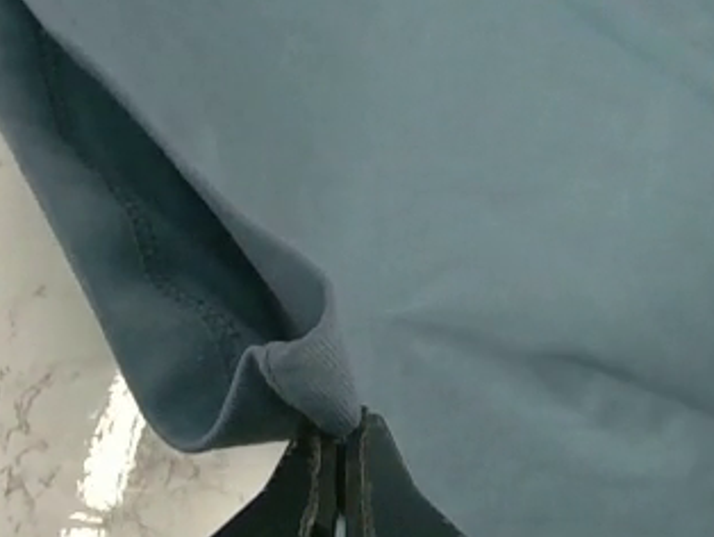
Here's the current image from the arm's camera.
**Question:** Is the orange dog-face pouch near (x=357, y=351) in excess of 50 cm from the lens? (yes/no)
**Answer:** There isn't an orange dog-face pouch in this view.

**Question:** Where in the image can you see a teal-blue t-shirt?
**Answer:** (x=567, y=105)

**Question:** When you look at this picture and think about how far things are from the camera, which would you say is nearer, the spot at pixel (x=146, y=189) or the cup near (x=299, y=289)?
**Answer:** This photo doesn't show any cup.

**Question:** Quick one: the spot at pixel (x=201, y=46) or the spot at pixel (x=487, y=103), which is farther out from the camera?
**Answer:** The spot at pixel (x=487, y=103) is the farther one.

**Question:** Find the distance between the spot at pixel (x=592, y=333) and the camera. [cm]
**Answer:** About 39.0 cm from the camera.

